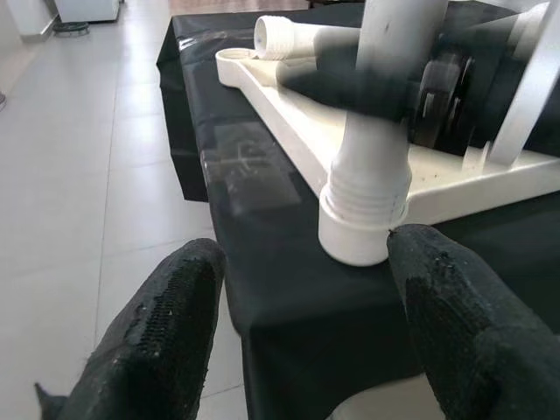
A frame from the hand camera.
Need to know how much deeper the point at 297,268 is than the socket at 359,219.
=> 3 centimeters
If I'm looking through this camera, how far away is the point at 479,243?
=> 25 centimeters
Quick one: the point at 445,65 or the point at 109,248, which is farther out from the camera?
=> the point at 109,248
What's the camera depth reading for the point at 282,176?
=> 32 centimeters
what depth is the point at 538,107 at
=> 12 centimeters
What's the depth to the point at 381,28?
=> 14 centimeters
